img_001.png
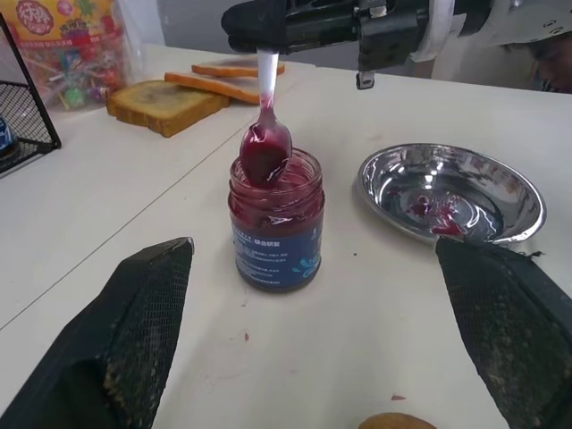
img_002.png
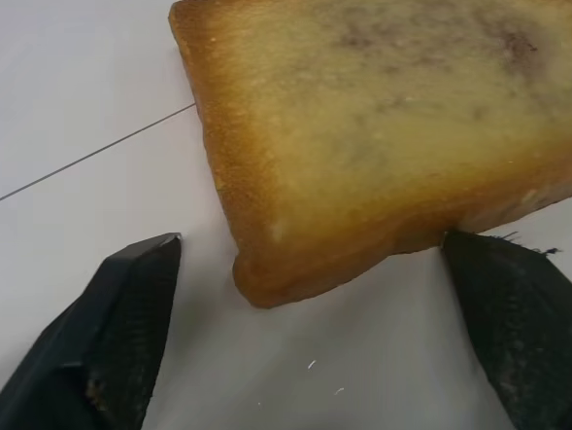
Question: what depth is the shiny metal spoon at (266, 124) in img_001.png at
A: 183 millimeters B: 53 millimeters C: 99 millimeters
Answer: A

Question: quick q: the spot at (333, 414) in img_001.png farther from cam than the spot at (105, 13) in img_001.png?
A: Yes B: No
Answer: B

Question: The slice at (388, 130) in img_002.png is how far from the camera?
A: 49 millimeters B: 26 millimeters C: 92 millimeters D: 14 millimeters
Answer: C

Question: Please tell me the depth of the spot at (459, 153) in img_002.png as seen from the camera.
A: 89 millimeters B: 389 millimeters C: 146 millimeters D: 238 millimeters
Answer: A

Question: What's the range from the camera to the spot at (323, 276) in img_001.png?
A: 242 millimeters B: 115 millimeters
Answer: A

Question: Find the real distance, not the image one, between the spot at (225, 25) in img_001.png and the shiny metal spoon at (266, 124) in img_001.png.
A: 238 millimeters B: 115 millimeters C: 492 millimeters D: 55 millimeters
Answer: D

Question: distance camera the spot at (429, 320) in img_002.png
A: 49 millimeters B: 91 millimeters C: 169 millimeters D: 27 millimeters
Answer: B

